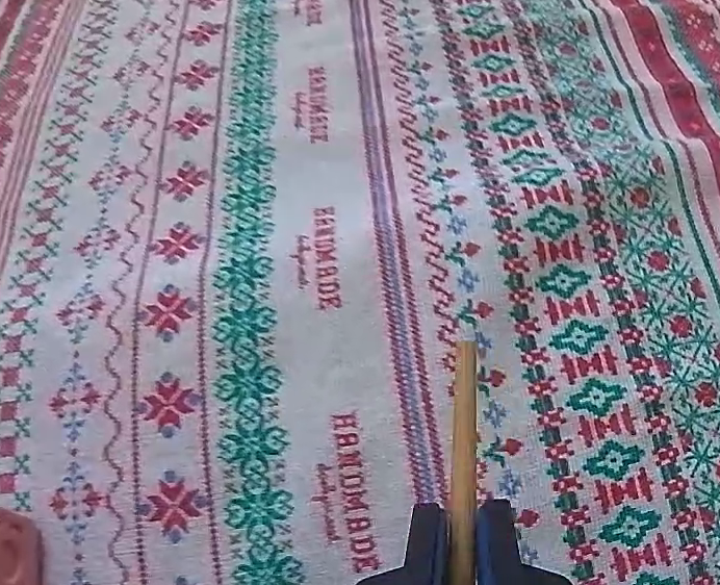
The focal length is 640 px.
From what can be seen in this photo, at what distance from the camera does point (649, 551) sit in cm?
14.0

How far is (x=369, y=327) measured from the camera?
178 millimetres

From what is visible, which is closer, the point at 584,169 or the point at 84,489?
the point at 84,489

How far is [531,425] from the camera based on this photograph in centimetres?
16.0

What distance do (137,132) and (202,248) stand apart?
0.070m

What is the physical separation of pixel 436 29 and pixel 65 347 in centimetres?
18.3

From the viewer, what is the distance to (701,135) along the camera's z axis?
0.671 ft

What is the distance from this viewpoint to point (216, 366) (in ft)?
0.583

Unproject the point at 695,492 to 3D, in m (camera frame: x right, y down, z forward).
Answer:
(0.087, 0.052, 0.145)

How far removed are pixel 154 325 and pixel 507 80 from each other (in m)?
0.153

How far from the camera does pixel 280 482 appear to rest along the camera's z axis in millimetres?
160

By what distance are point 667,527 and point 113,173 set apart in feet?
0.720

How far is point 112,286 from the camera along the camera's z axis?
19.7 centimetres

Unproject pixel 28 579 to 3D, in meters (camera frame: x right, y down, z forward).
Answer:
(-0.095, 0.075, 0.148)

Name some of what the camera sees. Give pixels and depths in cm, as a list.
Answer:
- wooden chopstick [462,428]: 13.5 cm

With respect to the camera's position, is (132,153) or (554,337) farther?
(132,153)

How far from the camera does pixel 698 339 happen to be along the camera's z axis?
16.5cm

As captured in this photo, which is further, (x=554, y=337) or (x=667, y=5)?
(x=667, y=5)
